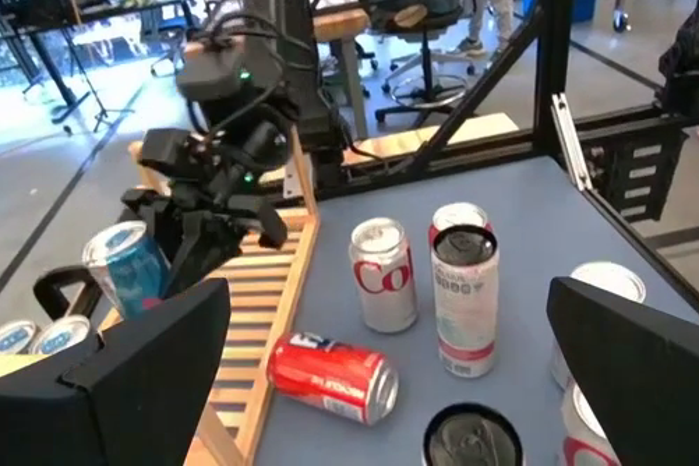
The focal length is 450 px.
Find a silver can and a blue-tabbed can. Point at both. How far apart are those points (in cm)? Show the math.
Silver can: at (465, 251), depth ≈ 38.0 cm
Blue-tabbed can: at (124, 261), depth ≈ 36.0 cm
Gap across the image ≈ 27.7 cm
Depth gap = 38.0 - 36.0 = 2.0 cm
Distance = √(gap across the image² + depth gap²) = √(27.7² + 2.0²) = 27.8 cm
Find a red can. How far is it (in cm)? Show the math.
Location: (459, 214)
Opposite edges: (428, 227), (486, 213)
Size in pixels = √((486 - 428)² + (227 - 213)²) = 60 px
Physical size ≈ 6.0 cm
Depth = focal length · physical size / size in pixels = 450 · 6.0 / 60 = 45.0 cm
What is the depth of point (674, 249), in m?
1.704
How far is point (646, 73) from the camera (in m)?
2.801
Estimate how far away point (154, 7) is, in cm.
238.7
